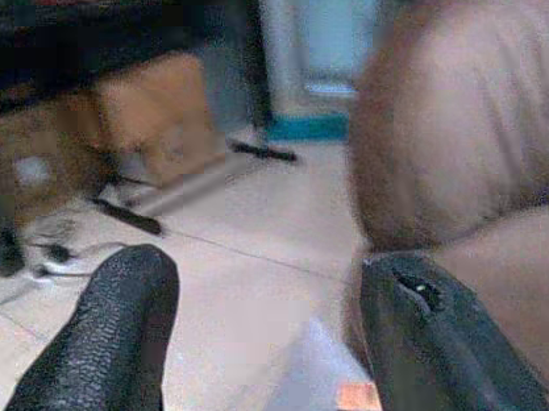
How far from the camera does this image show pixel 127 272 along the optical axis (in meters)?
0.080

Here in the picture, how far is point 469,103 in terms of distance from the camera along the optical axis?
0.765 metres

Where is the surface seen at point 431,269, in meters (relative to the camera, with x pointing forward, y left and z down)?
(0.087, -0.025, 0.010)

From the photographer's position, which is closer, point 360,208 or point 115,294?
point 115,294

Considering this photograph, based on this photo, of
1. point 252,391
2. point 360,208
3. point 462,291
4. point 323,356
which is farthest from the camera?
point 252,391

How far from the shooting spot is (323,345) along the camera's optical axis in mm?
667

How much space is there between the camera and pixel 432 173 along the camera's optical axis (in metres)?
0.733

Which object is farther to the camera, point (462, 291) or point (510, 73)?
point (510, 73)

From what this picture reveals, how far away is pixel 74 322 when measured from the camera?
6.9 cm

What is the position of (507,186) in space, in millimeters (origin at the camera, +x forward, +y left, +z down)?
(821, -342, -27)

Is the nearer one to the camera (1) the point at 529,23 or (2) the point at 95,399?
(2) the point at 95,399

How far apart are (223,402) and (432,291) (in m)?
1.066

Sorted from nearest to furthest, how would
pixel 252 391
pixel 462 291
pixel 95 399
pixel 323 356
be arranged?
pixel 95 399 < pixel 462 291 < pixel 323 356 < pixel 252 391

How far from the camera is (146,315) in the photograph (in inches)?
2.86

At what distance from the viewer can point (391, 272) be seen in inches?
3.44

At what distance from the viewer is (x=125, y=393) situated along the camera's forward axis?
2.44 inches

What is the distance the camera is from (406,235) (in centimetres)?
75.7

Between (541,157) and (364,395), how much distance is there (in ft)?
1.558

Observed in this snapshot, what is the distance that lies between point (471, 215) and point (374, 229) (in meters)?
0.146

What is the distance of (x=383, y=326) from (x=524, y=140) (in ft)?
2.625

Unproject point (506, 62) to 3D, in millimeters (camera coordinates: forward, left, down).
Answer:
(793, -325, -200)

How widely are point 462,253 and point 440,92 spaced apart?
217mm

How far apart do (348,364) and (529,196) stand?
1.362 feet
